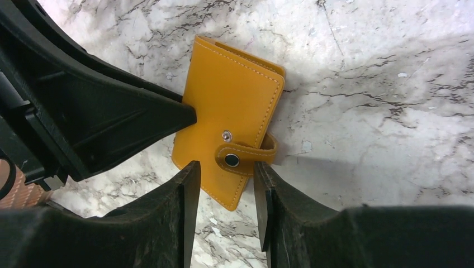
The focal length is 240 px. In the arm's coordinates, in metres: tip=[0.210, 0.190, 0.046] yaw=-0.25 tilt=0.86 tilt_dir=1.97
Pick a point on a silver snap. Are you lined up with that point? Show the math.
Silver snap: at (226, 134)
Where the gripper would land, going straight down: (233, 162)
Error right in the picture ≈ -0.013 m
Error up in the picture ≈ 0.015 m
Picture right, in the arm's axes = (cos(yaw), sin(yaw)) = (cos(-0.25), sin(-0.25)) = (0.969, -0.247)
Picture up, in the arm's axes = (-sin(yaw), cos(yaw)) = (0.247, 0.969)
Move = error right × picture right + error up × picture up = -0.013 × (0.969, -0.247) + 0.015 × (0.247, 0.969) = (-0.009, 0.018) m
Target = tip + move = (0.210, 0.190) + (-0.009, 0.018) = (0.201, 0.208) m
Length of the move = √((-0.009)² + 0.018²) = 0.02012 m
Lined up (within 0.02 m)? 0.02012 ≥ 0.02, so no
